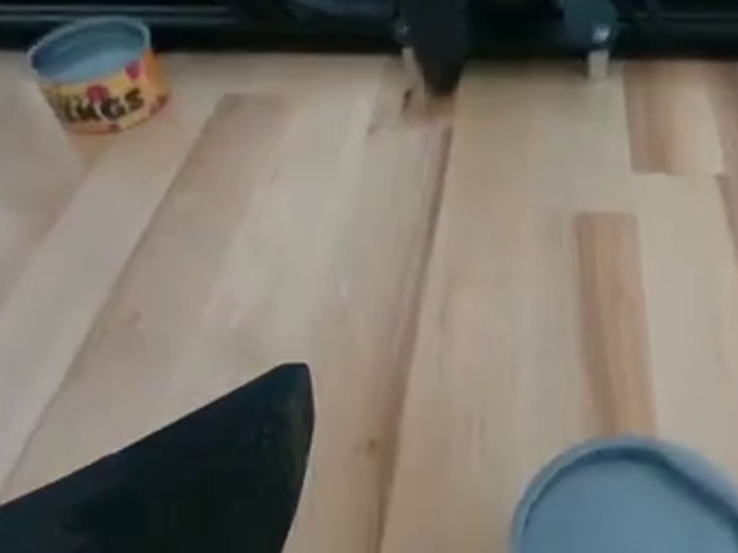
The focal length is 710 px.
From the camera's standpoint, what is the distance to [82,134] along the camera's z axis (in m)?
0.422

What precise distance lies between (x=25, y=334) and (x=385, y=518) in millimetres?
177

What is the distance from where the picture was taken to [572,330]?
28.3 cm

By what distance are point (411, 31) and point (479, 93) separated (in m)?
0.300

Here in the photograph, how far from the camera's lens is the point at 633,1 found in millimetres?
412

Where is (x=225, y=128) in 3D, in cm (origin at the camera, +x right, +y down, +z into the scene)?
(-7.6, -8.1, 40.8)

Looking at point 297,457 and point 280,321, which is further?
point 280,321

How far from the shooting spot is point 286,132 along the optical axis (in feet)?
1.306

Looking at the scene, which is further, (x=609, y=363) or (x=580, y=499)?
(x=609, y=363)

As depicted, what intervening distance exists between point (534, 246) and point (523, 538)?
0.161 metres

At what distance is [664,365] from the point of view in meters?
0.265

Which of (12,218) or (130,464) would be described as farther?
(12,218)

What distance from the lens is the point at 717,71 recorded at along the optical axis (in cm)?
38.8

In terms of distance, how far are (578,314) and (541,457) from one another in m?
0.067

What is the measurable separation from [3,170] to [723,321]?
0.365 m

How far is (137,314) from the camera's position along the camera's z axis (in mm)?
324

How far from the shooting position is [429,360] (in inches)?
11.19

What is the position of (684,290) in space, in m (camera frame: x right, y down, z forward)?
(0.133, 0.006, 0.287)

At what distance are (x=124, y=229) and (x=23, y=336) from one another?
0.066m

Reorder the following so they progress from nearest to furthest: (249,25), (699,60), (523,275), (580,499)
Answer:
1. (580,499)
2. (523,275)
3. (699,60)
4. (249,25)

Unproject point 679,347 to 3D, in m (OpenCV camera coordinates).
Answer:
(0.123, 0.029, 0.269)

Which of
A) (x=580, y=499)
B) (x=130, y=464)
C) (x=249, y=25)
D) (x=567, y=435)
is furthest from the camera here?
(x=249, y=25)

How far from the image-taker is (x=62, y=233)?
36.6cm
